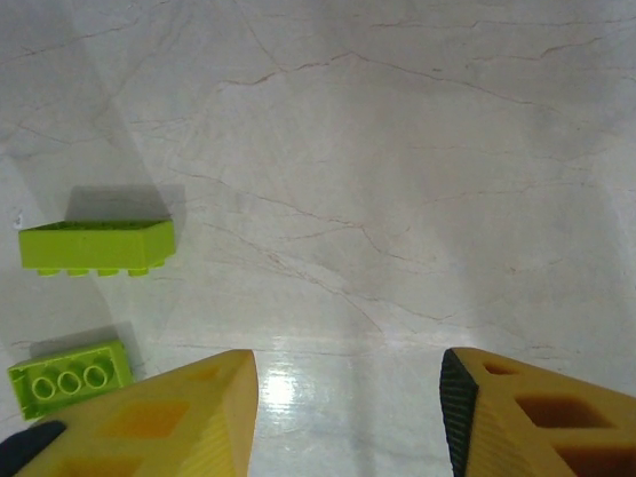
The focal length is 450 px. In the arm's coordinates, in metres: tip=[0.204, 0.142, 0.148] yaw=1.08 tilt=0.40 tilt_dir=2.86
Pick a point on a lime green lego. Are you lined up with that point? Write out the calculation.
Lime green lego: pixel (48, 384)
Where the gripper would land: (371, 253)
Offset right in the picture ≈ -0.179 m
Offset up in the picture ≈ -0.074 m
Picture right, in the arm's axes = (cos(yaw), sin(yaw)) = (cos(1.08), sin(1.08)) = (0.471, 0.882)
Picture up, in the arm's axes = (-sin(yaw), cos(yaw)) = (-0.882, 0.471)
Move = offset right × picture right + offset up × picture up = -0.179 × (0.471, 0.882) + (-0.074) × (-0.882, 0.471) = (-0.019, -0.193) m
Target = tip + move = (0.204, 0.142) + (-0.019, -0.193) = (0.185, -0.051) m
Length of the move = √((-0.019)² + (-0.193)²) = 0.194 m
Lined up (within 0.02 m)? 0.194 ≥ 0.02, so no
